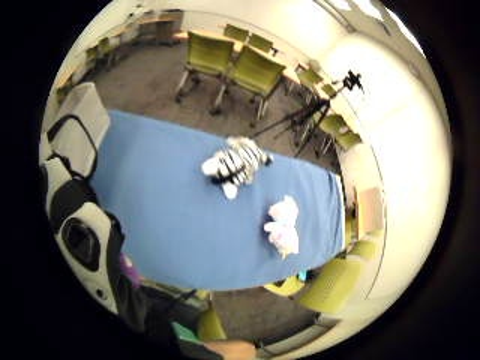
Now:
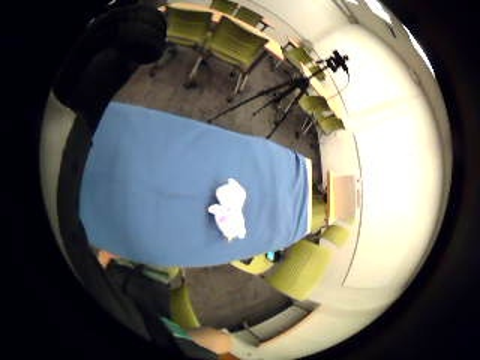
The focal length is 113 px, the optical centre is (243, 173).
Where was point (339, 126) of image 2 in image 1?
[357, 141]
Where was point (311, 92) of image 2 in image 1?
[328, 112]
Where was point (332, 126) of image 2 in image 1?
[350, 142]
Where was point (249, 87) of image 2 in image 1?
[269, 112]
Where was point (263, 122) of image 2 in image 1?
[285, 145]
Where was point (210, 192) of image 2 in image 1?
[263, 211]
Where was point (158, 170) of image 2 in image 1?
[214, 188]
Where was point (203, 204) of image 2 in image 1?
[257, 222]
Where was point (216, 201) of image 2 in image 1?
[271, 219]
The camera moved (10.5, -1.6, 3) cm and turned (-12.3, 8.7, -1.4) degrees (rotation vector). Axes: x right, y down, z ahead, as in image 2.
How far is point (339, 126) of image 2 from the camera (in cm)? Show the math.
In image 1: (357, 141)
Lens distortion: too large to triangulate
Estimated depth ≈ 144.5 cm
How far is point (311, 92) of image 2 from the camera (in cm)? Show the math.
In image 1: (328, 112)
Lens distortion: too large to triangulate
Estimated depth ≈ 140.5 cm
